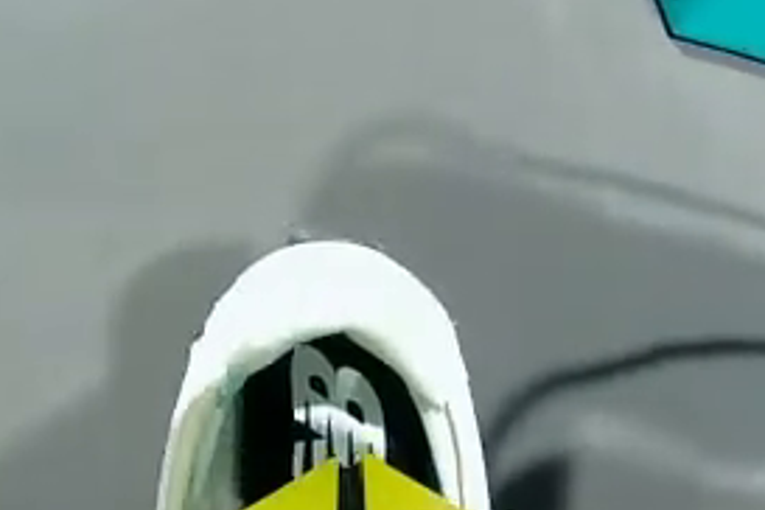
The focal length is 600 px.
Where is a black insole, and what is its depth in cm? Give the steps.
Pixel: (329, 399)
Opposite edges: (238, 423), (417, 409)
Apparent span = √((417 - 238)² + (423 - 409)²) = 180 px
Real span ≈ 3.9 cm
Distance = focal length · real span / apparent span = 600 · 3.9 / 180 = 13.0 cm
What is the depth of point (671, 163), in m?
0.27
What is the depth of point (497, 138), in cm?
25.5
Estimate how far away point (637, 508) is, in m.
0.21
